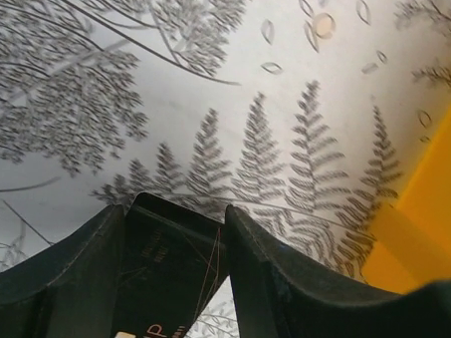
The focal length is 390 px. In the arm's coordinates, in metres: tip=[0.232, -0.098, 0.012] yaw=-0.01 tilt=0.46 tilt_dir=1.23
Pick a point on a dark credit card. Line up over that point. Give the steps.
Dark credit card: at (172, 266)
Spot straight below the gripper: (172, 215)
Error right in the picture ≈ -0.001 m
Error up in the picture ≈ -0.023 m
Picture right, in the arm's axes = (cos(yaw), sin(yaw)) = (cos(-0.01), sin(-0.01)) = (1.000, -0.010)
Picture up, in the arm's axes = (-sin(yaw), cos(yaw)) = (0.010, 1.000)
Move = error right × picture right + error up × picture up = -0.001 × (1.000, -0.010) + (-0.023) × (0.010, 1.000) = (-0.001, -0.023) m
New position = tip + move = (0.232, -0.098) + (-0.001, -0.023) = (0.231, -0.121) m
Distance to move = √((-0.001)² + (-0.023)²) = 0.023 m
Lined up before moving (within 0.02 m)? 0.023 ≥ 0.02, so no
